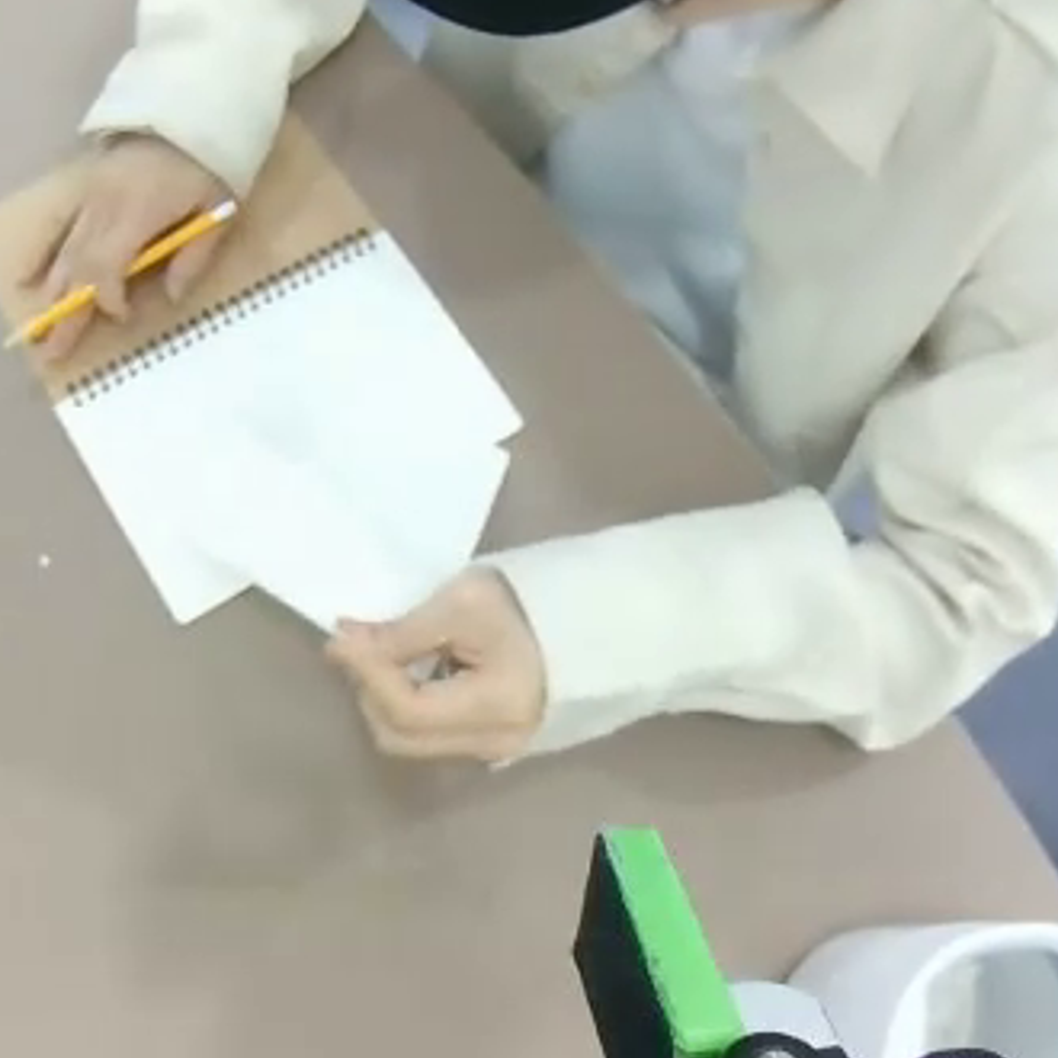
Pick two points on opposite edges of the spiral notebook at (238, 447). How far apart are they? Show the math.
Actual span: about 20.9 cm
Endpoints: (127, 534), (434, 297)
Span in the image = sqrt((434 - 127)^2 + (534 - 297)^2) = 388 px
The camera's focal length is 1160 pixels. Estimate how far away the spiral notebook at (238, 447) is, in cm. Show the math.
Depth = focal length * actual span / span in the image = 1160 * 20.9 / 388 = 62.5 cm
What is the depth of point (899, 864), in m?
0.549
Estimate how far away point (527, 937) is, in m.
0.537
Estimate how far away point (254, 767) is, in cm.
55.6
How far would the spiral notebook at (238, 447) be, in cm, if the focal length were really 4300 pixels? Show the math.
Depth = focal length * actual span / span in the image = 4300 * 20.9 / 388 = 231.6 cm
